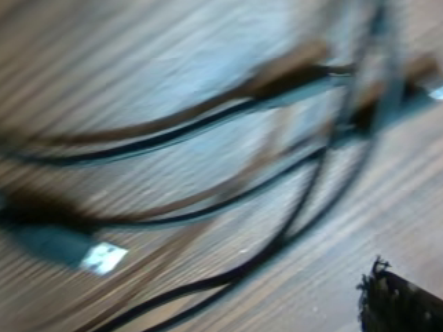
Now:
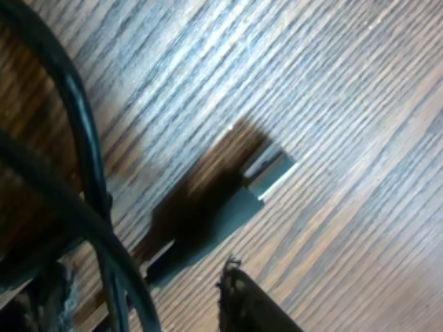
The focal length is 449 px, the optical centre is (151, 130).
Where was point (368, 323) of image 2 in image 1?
[419, 264]
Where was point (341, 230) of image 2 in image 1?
out of view
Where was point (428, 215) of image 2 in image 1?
out of view
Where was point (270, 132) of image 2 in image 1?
out of view
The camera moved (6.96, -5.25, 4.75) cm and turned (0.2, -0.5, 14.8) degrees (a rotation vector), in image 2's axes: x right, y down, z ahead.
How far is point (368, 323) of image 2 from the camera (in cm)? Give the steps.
Match in image 1: (419, 264)
Lens distortion: small
Without the rotation = (419, 264) rotated by (-0.2, 0.5, -14.8) degrees = (450, 193)
Shift in y = 193 - 323 = -130 px
Pixels from centre = 193 - 130 = 63 px
Depth = (focal length * move down - pixels from centre * move ahead) / shift = (449 * (-5.25) - 63 * 4.75) / (-130) = (-2357.25 - 299.25) / (-130) = -2656.5 / (-130) = 20.4 cm
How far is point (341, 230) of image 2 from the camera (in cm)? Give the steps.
Match in image 1: out of view, so can't triangulate
Depth: about 15.4 cm
